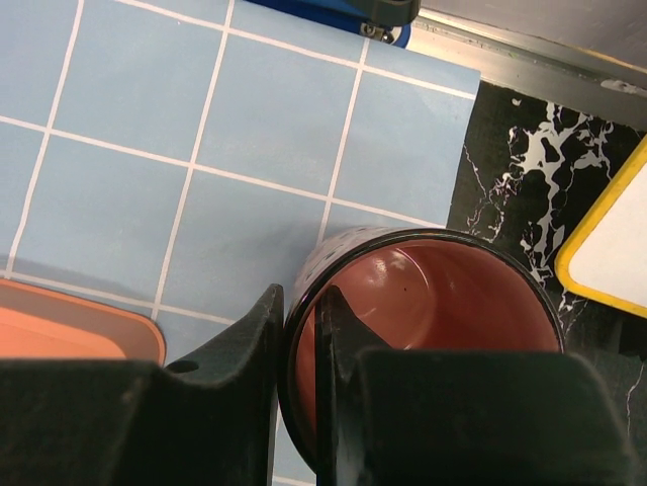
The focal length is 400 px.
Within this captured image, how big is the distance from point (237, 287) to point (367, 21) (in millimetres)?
174

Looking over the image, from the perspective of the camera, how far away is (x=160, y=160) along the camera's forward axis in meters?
0.226

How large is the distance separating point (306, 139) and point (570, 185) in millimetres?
170

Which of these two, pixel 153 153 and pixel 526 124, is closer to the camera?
pixel 153 153

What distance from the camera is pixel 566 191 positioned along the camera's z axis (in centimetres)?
25.1

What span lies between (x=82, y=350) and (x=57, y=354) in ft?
0.045

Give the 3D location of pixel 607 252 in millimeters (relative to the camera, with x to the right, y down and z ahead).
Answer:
(150, 3, 208)

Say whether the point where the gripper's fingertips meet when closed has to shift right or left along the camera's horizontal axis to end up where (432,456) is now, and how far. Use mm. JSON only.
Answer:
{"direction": "right", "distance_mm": 16}

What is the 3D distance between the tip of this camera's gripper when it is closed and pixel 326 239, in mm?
87

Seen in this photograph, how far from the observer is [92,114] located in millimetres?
222

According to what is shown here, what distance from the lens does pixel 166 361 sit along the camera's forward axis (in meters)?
0.224

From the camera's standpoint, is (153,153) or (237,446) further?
(153,153)

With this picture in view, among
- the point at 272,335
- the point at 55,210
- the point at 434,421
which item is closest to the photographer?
the point at 434,421

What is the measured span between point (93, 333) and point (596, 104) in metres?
0.326

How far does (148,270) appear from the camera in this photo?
0.224 metres

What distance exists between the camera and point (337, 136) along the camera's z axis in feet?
0.775

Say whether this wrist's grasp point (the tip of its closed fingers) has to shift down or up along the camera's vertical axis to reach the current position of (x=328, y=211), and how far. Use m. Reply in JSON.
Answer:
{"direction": "up", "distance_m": 0.038}

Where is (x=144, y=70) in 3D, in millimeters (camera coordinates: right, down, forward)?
(-103, -101, 225)

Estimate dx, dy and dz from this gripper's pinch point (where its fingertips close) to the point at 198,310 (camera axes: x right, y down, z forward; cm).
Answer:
(-6.3, 1.9, 7.7)

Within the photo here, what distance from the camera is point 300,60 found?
0.235m

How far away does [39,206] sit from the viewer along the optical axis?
218 millimetres

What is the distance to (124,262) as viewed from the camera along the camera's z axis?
0.222 m

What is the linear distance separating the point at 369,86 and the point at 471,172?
0.268ft

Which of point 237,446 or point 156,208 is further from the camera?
point 156,208

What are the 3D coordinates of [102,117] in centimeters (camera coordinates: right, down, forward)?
(-12.5, -7.3, 22.3)

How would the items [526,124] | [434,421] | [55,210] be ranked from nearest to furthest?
[434,421]
[55,210]
[526,124]

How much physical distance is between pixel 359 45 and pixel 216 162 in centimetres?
11.1
